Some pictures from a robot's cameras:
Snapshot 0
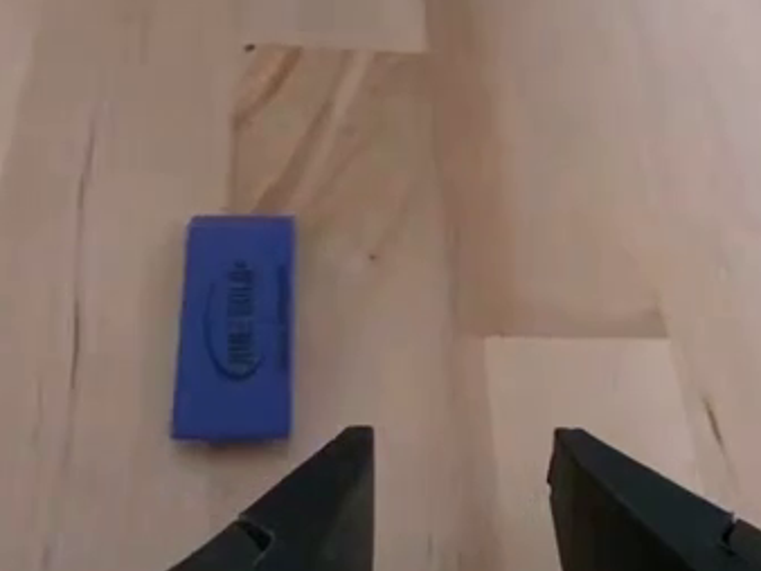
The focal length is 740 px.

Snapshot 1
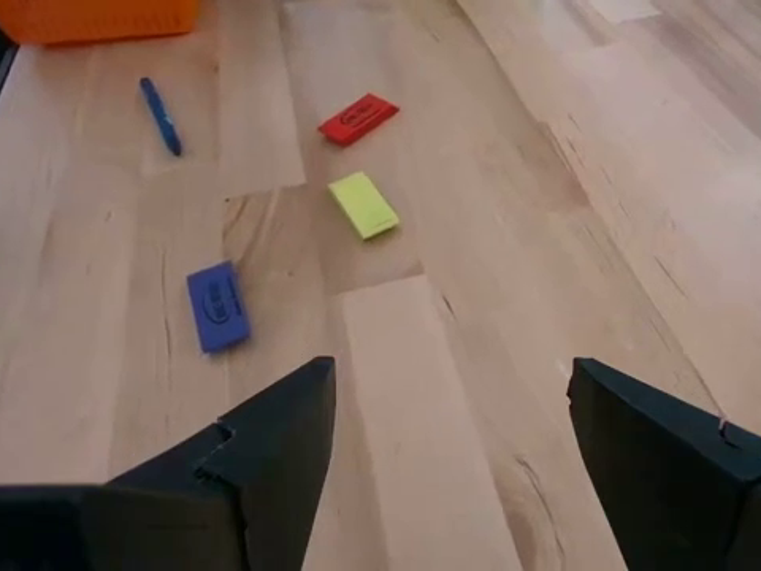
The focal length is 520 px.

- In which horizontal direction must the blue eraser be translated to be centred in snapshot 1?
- Right
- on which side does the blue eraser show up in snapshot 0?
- Left
